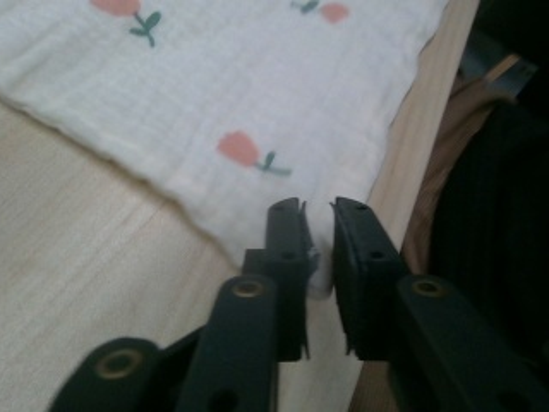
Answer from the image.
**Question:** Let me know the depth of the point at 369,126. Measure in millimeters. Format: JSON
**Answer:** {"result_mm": 164}

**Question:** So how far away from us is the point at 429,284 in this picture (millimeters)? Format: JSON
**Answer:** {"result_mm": 69}

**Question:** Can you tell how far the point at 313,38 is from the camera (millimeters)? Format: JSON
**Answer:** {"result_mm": 176}

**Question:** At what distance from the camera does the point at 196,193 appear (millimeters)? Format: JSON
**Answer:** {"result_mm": 129}

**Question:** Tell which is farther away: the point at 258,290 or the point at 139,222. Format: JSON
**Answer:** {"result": "point at 139,222"}

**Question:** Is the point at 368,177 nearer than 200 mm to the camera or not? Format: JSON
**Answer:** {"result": true}

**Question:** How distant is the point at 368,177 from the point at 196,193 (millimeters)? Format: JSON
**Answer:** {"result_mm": 69}

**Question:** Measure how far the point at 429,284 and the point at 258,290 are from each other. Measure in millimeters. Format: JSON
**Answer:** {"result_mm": 32}

